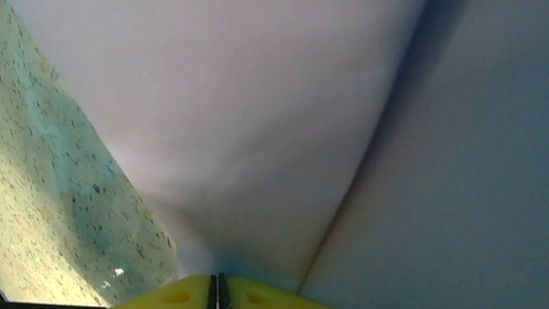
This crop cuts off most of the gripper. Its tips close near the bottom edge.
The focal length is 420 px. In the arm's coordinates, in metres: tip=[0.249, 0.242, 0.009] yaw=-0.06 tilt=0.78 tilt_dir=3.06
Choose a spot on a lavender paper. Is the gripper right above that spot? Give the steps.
Lavender paper: at (222, 38)
Spot straight below the gripper: (229, 287)
Error right in the picture ≈ -0.001 m
Error up in the picture ≈ 0.056 m
Picture right, in the arm's axes = (cos(yaw), sin(yaw)) = (cos(-0.06), sin(-0.06)) = (0.998, -0.060)
Picture up, in the arm's axes = (-sin(yaw), cos(yaw)) = (0.060, 0.998)
Move = error right · picture right + error up · picture up = -0.001 · (0.998, -0.060) + 0.056 · (0.060, 0.998) = (0.002, 0.056) m
New position = tip + move = (0.249, 0.242) + (0.002, 0.056) = (0.251, 0.298) m
Length of the move = √(0.002² + 0.056²) = 0.056 m
Lined up (within 0.02 m)? 0.056 ≥ 0.02, so no
